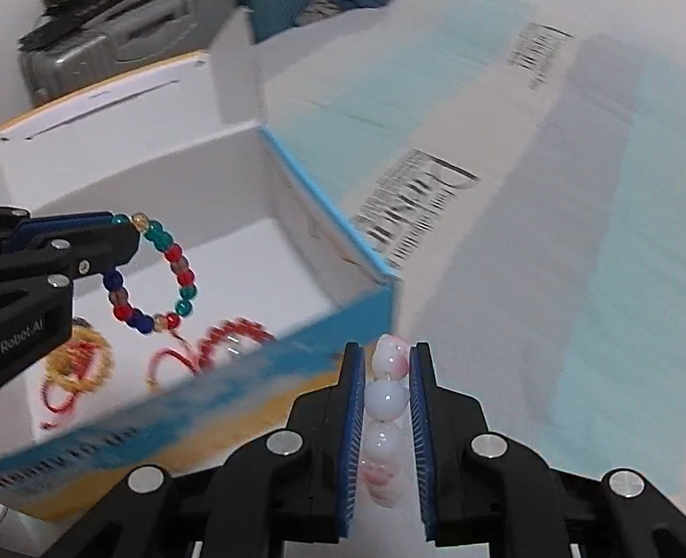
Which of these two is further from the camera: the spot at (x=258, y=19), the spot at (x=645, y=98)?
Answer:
the spot at (x=258, y=19)
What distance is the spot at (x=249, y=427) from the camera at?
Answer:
32.8 cm
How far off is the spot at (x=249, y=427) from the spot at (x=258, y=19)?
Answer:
89.2 cm
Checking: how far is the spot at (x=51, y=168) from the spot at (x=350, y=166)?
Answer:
42.7 cm
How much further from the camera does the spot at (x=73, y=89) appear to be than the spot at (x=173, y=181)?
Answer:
20.9 cm
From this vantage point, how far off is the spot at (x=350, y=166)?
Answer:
57.1 cm
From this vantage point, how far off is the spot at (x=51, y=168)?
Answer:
52.1 cm
